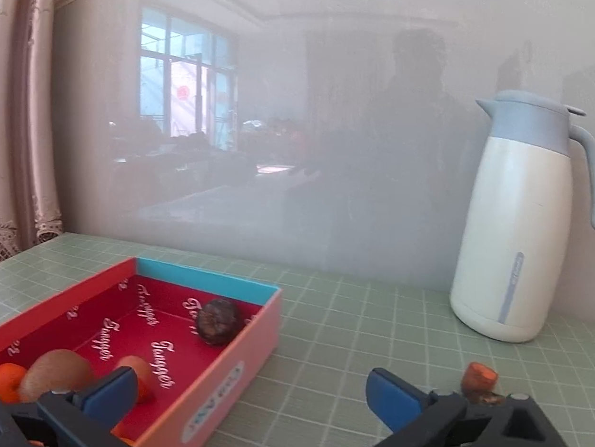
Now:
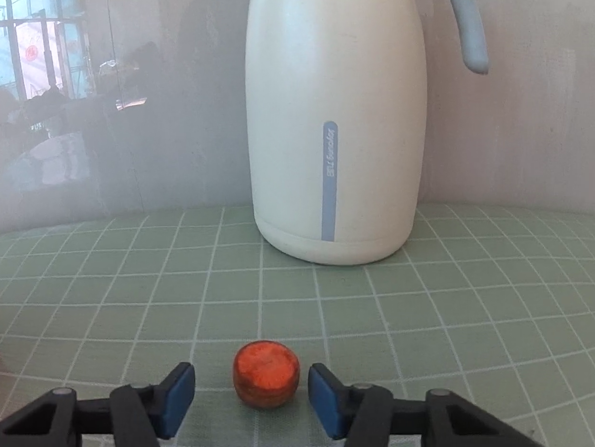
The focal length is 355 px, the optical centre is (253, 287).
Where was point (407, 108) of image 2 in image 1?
[557, 250]
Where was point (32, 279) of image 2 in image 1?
[287, 301]
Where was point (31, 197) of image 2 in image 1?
[263, 237]
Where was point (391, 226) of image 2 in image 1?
[534, 321]
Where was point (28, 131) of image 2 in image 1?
[278, 185]
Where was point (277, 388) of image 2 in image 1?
[489, 386]
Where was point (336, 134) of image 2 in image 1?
[522, 260]
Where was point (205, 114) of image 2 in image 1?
[423, 219]
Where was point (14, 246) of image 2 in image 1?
[253, 272]
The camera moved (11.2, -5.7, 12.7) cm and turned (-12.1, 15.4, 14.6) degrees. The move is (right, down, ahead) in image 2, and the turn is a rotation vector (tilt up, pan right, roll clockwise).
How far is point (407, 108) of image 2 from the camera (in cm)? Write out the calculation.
Same point in image 1: (557, 250)
Lens distortion: too large to triangulate
Estimated depth ≈ 18.1 cm
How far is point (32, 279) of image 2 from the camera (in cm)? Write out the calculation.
Same point in image 1: (287, 301)
Lens distortion: too large to triangulate
Estimated depth ≈ 25.7 cm
